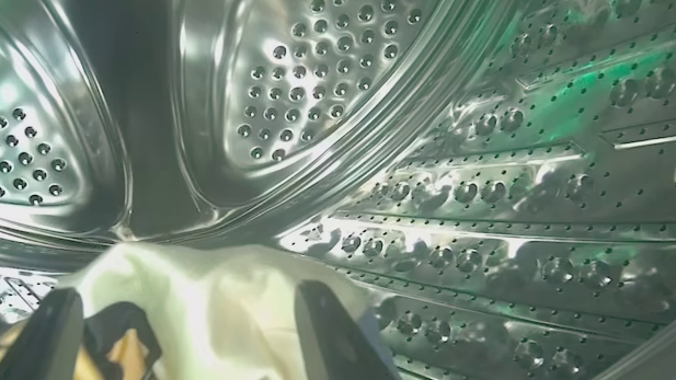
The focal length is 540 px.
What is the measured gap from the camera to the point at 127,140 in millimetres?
338

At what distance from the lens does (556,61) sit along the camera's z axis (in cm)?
32.7

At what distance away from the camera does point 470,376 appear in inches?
11.27

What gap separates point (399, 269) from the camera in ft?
1.13

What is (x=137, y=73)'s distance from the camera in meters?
0.31

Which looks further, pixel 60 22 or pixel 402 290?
pixel 402 290

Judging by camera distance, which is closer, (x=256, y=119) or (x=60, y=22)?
(x=60, y=22)

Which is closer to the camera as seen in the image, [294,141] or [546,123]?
[546,123]

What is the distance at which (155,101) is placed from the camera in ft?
1.05

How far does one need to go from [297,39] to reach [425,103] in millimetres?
96

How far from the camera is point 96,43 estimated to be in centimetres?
28.8

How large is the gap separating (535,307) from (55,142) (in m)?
0.29

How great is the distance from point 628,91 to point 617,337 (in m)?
0.12

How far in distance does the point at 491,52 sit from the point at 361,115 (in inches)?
3.43

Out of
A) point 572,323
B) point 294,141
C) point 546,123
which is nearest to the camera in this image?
point 572,323

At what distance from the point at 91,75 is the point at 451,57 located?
0.23m

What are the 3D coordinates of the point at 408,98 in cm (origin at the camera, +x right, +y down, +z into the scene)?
(4.4, -6.2, 38.6)

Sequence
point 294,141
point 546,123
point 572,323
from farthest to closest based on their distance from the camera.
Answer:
point 294,141 → point 546,123 → point 572,323

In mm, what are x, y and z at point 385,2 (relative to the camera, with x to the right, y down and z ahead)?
(28, -117, 358)

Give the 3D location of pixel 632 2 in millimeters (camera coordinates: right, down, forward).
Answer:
(137, -89, 295)

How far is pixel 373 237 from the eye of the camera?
0.37 meters

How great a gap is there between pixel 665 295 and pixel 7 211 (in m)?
0.38

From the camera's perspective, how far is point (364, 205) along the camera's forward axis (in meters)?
0.38
